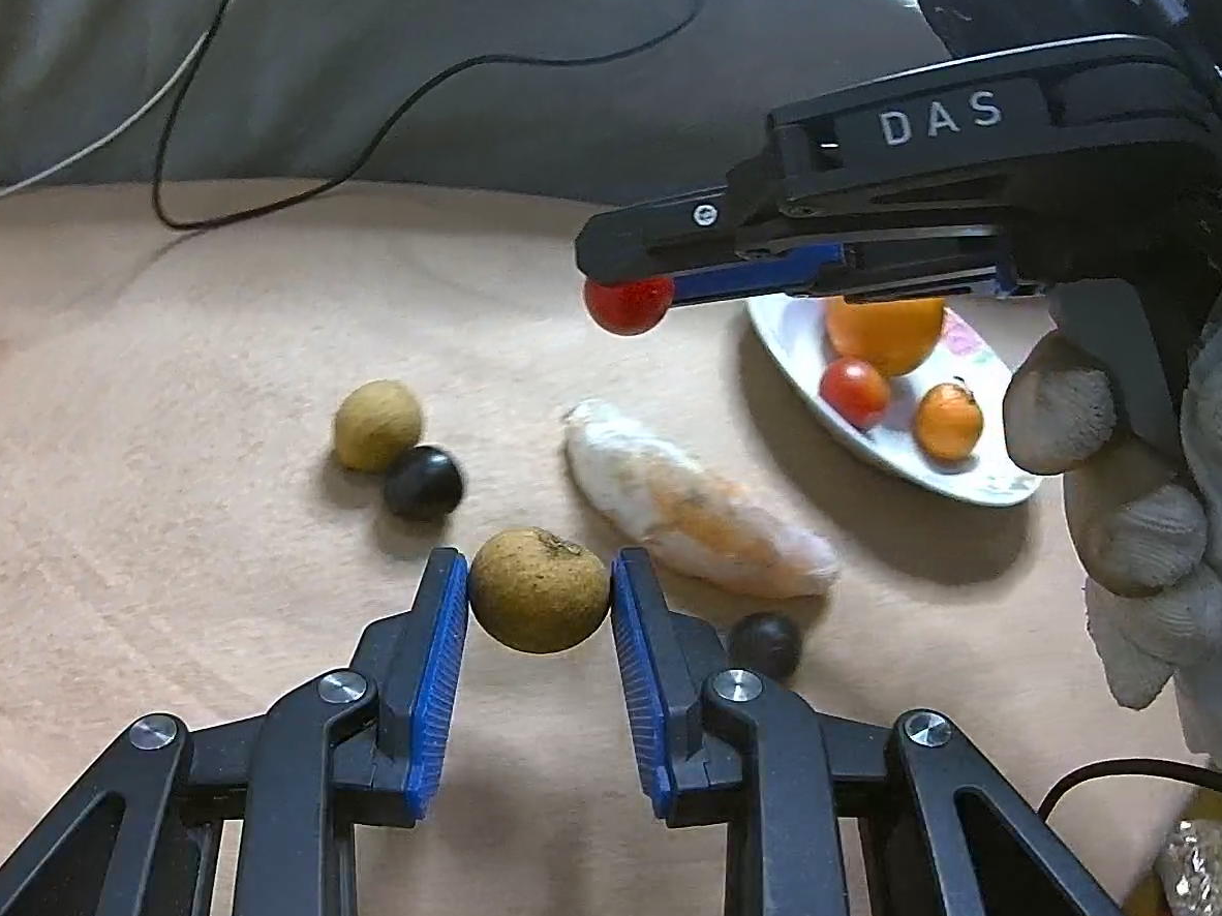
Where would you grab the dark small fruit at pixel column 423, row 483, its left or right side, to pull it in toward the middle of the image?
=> Right.
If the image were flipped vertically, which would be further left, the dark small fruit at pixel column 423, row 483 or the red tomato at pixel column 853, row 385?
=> The dark small fruit.
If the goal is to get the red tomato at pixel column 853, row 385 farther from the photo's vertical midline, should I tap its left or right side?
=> Left.
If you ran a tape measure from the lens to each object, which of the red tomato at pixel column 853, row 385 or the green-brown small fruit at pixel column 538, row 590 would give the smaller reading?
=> The green-brown small fruit.
